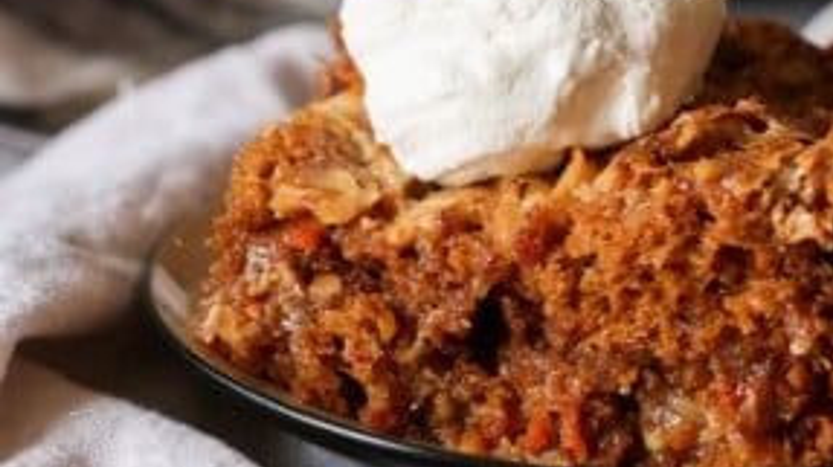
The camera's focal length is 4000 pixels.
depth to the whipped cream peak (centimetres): 50
